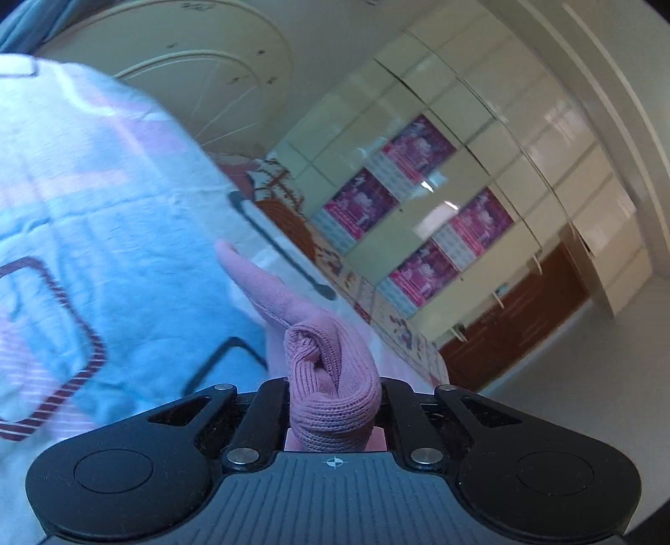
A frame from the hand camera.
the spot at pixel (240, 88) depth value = 112 centimetres.
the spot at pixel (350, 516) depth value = 5 centimetres.
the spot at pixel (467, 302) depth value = 249 centimetres.
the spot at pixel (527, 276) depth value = 280 centimetres.
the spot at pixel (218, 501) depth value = 5 centimetres.
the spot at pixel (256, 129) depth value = 166 centimetres.
